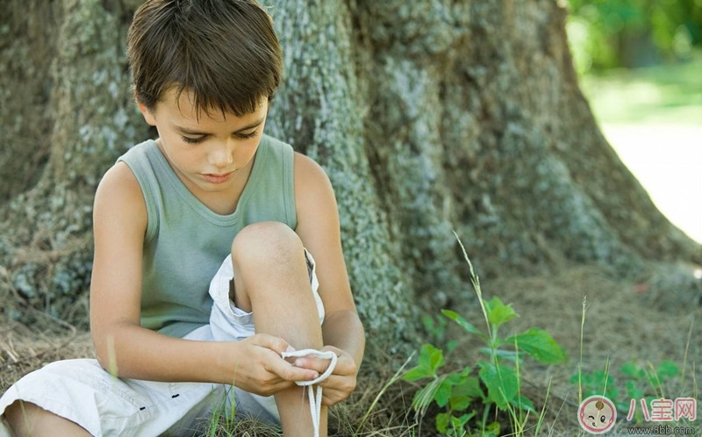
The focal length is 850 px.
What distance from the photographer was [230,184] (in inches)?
91.0

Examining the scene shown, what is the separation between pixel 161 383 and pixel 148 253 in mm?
350

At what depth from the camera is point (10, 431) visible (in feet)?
6.58

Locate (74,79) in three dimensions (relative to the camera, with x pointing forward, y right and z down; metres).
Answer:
(3.17, -1.03, -0.52)

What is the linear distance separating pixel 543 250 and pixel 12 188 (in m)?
2.34

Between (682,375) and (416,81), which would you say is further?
(416,81)

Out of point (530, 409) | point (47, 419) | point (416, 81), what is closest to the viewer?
point (47, 419)

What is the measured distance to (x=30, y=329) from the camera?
293 cm

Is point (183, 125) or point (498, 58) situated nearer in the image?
point (183, 125)

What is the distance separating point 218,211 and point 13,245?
1.17 metres

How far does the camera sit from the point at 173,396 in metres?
2.17

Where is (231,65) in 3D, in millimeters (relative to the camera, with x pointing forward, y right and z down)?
(2004, -283, -362)

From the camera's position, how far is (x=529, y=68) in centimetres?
413

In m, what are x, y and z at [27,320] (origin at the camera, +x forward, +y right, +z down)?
(2.95, -1.12, 0.36)

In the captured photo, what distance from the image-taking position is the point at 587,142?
4387 mm

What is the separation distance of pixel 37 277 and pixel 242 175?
43.6 inches

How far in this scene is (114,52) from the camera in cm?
315

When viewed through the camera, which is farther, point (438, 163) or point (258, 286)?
point (438, 163)

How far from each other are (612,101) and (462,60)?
1397 cm

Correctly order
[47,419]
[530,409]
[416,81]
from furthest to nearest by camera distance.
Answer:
[416,81], [530,409], [47,419]

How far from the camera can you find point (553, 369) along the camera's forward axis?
303 cm

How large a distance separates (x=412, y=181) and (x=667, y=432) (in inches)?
56.5

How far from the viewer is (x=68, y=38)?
3148 mm
